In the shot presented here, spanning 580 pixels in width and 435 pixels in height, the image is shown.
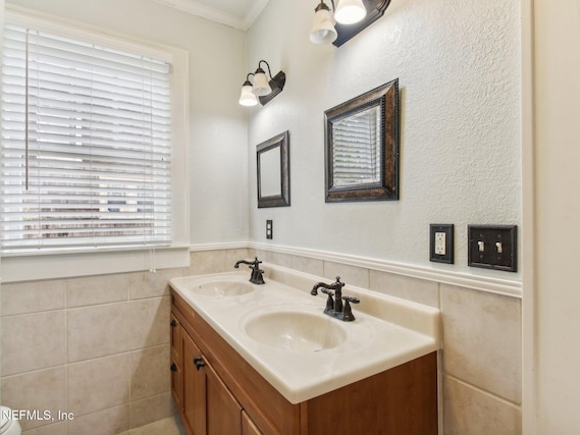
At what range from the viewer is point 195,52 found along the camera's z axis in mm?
2012

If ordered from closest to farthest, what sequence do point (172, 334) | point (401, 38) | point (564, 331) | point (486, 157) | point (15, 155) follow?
point (564, 331) < point (486, 157) < point (401, 38) < point (15, 155) < point (172, 334)

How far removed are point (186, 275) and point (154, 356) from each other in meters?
0.52

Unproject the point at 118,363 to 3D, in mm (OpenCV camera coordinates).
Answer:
(-1019, 867, 1753)

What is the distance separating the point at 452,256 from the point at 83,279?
1.84 meters

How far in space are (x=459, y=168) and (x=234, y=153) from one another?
5.20 feet

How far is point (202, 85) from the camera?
6.67ft

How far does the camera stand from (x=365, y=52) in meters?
1.21

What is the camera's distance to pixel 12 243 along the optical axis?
4.87 feet

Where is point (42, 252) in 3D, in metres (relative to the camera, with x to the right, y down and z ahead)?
(-1.31, 0.18, 1.55)

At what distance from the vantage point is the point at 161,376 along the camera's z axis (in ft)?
6.15

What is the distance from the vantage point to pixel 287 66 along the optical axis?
5.66 ft

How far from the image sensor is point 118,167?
5.77ft

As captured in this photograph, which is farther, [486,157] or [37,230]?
[37,230]

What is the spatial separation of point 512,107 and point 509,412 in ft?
2.66

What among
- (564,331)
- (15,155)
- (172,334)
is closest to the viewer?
(564,331)

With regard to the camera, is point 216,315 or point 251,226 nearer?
point 216,315

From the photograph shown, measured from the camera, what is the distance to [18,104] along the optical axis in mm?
1520

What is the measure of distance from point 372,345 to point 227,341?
0.48m

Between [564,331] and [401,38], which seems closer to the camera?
[564,331]

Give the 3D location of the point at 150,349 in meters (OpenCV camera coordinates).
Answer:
(-0.87, 0.83, 1.84)

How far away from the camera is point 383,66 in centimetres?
114

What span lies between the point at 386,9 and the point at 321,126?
0.52m
